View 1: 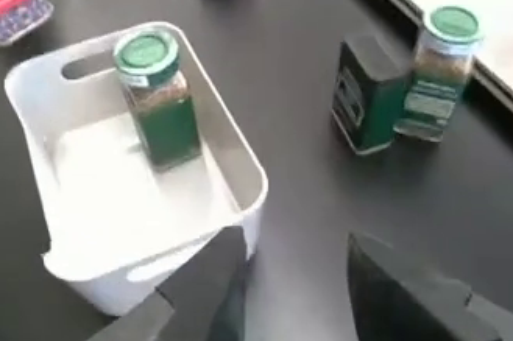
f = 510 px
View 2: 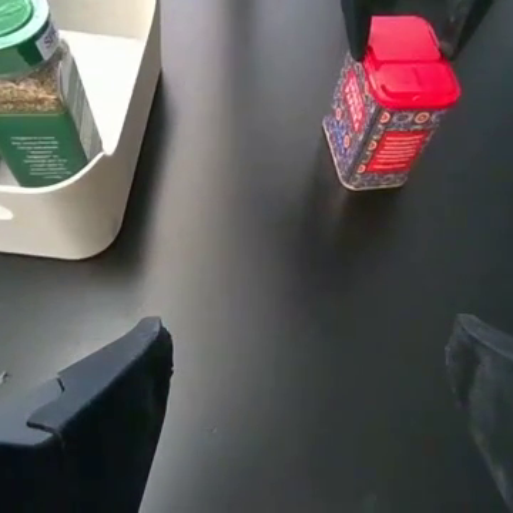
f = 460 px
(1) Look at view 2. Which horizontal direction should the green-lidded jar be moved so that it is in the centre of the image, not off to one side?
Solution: Right
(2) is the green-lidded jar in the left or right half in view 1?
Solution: Left
